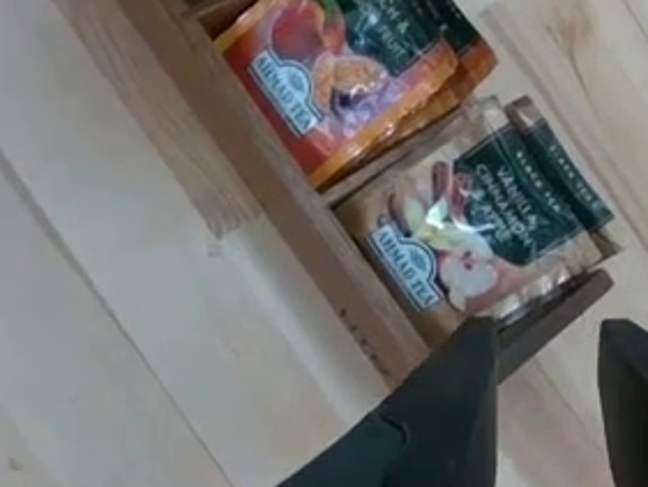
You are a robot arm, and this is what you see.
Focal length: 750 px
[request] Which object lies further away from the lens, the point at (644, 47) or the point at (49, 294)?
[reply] the point at (644, 47)
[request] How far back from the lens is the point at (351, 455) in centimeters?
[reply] approximately 6.7 cm
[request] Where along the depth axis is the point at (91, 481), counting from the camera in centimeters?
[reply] approximately 27.3 cm
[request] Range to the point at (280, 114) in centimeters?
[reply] approximately 27.1 cm
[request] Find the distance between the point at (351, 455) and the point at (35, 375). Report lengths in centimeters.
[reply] approximately 23.2 cm
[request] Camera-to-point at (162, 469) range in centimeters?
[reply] approximately 27.7 cm
